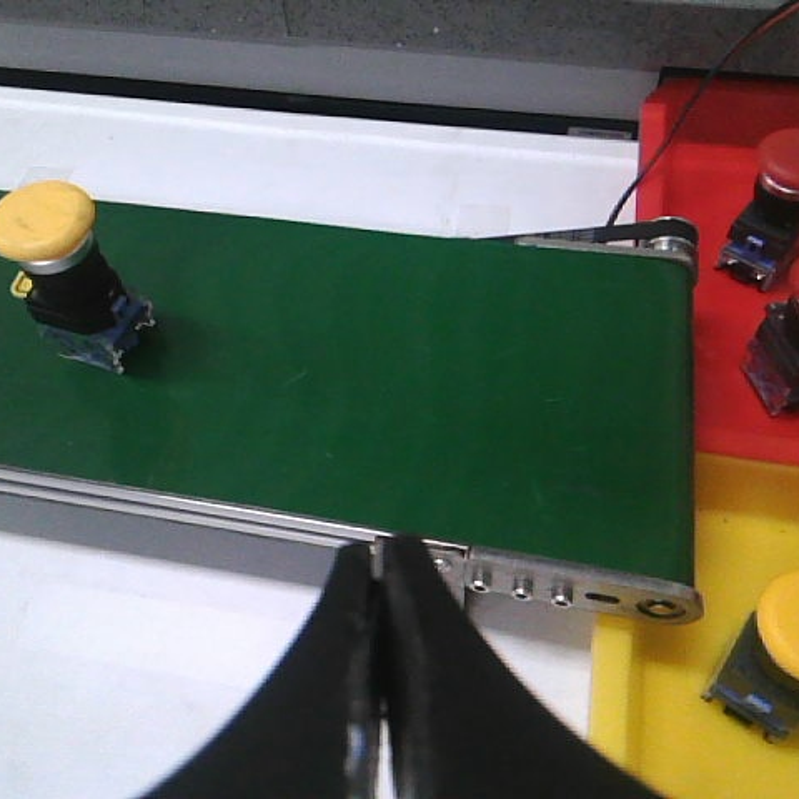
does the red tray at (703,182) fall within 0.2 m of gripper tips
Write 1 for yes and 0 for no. 0
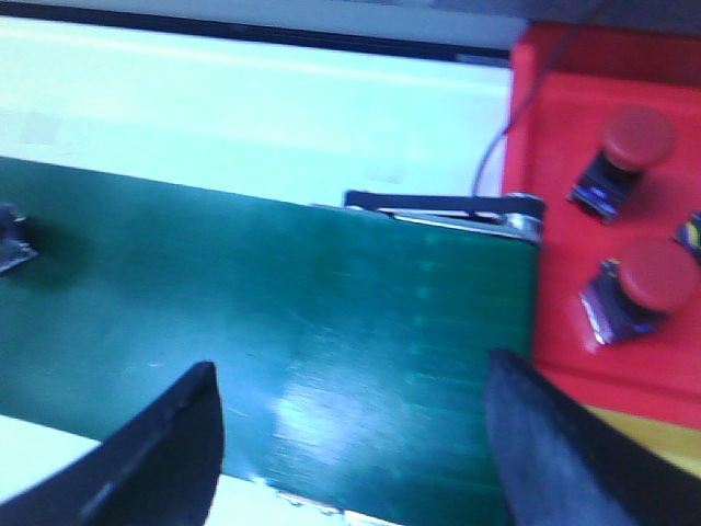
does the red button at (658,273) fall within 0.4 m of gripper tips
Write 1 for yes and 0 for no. 1
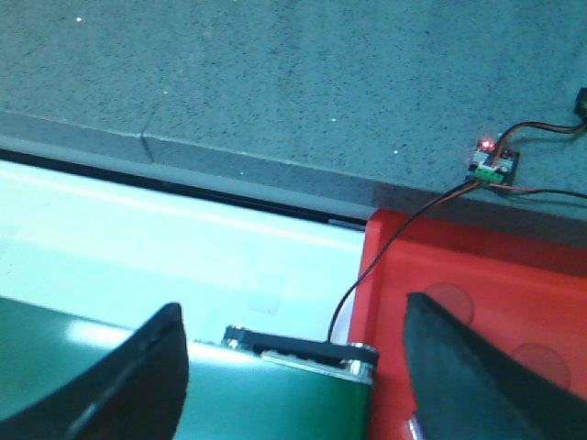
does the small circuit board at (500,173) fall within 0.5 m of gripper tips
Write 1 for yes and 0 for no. 1
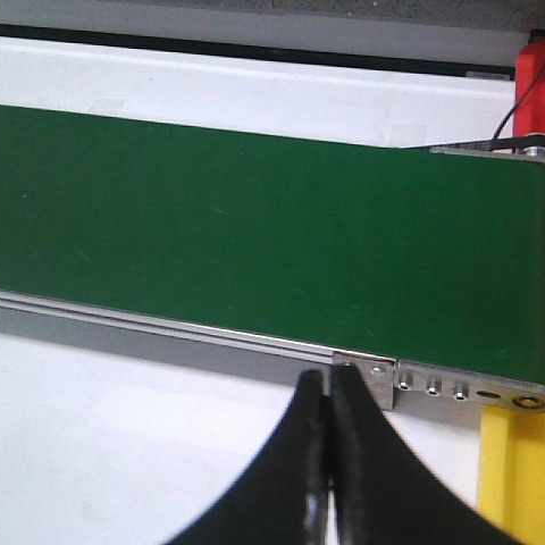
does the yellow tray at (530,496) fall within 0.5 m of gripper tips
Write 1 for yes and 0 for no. 1
